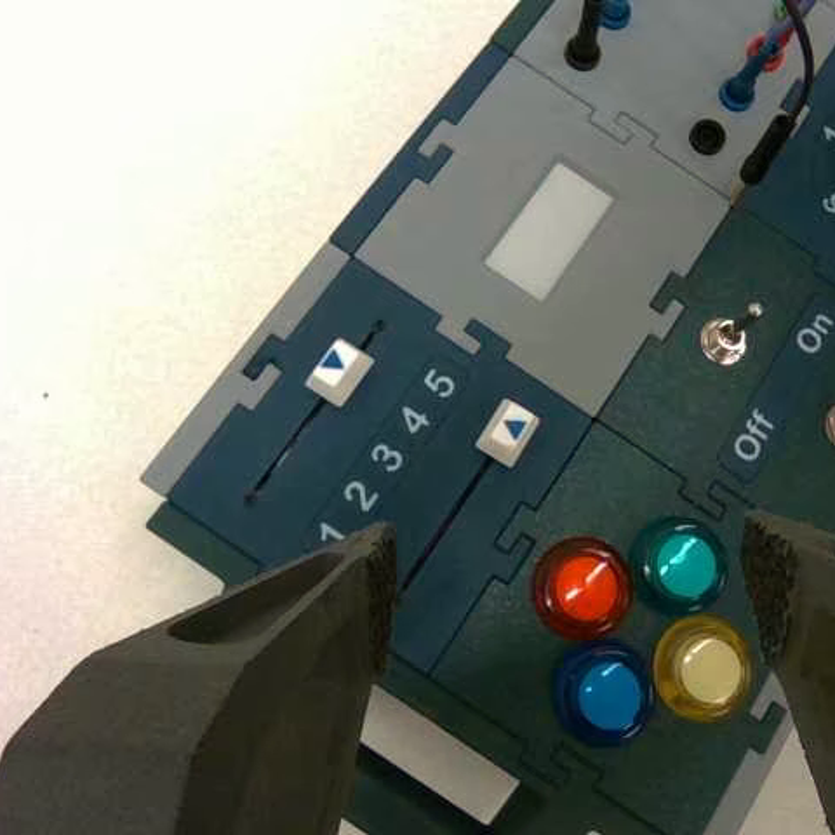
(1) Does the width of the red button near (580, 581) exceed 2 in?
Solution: No
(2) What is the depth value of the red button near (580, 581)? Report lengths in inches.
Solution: 9.3
